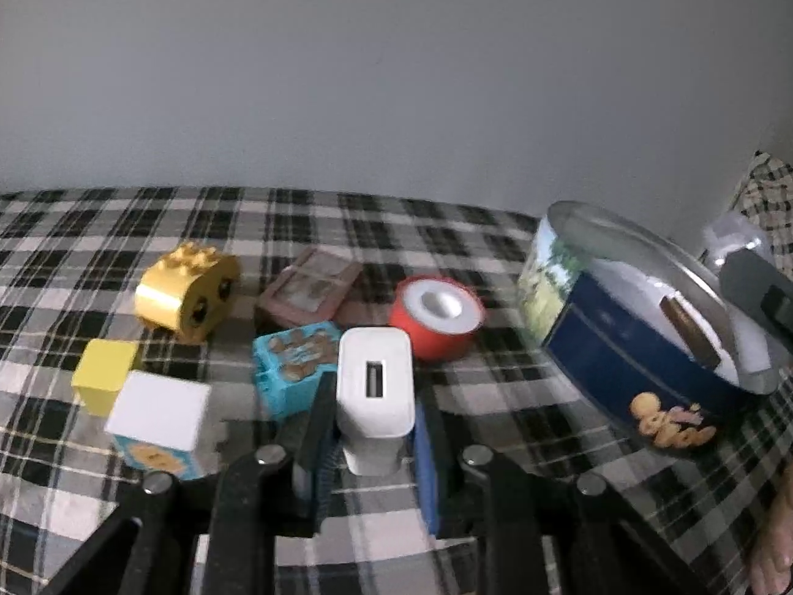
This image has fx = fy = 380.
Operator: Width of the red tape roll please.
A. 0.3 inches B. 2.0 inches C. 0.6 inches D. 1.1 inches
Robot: B
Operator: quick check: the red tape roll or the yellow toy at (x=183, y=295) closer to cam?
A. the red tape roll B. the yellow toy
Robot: B
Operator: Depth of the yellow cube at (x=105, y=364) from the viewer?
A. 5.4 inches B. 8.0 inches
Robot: A
